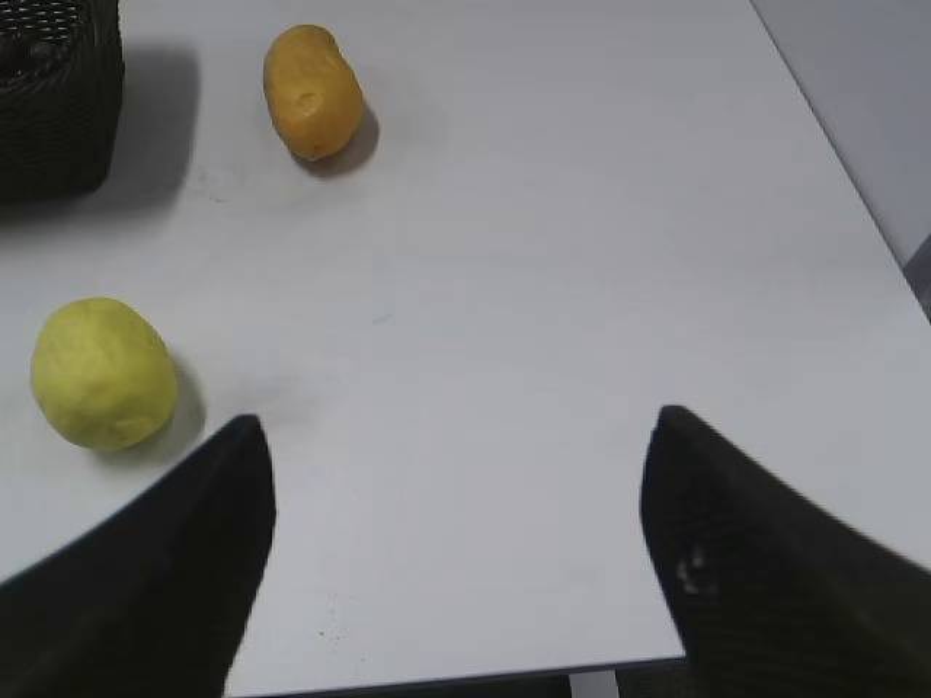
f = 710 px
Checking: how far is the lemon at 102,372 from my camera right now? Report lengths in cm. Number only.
31.2
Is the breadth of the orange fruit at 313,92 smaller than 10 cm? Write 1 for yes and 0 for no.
1
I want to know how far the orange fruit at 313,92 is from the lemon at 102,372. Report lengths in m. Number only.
0.195
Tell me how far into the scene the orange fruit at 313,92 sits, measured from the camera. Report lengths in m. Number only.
0.409
